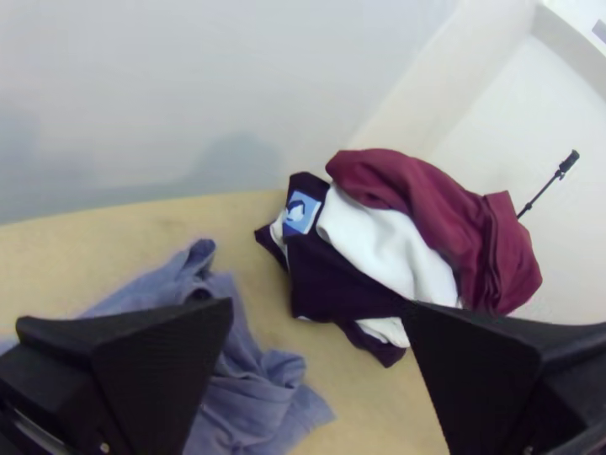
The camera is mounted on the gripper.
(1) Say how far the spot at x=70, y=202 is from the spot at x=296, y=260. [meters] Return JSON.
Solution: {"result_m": 0.369}
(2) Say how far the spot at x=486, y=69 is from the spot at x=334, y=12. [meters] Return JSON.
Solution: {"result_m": 1.145}
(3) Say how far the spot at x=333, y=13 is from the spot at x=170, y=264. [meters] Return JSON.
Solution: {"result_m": 0.472}
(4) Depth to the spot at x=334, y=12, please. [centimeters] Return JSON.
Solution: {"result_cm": 40.5}
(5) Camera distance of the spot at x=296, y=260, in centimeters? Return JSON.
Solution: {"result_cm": 32.4}
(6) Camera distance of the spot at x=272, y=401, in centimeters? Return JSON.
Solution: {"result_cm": 18.2}
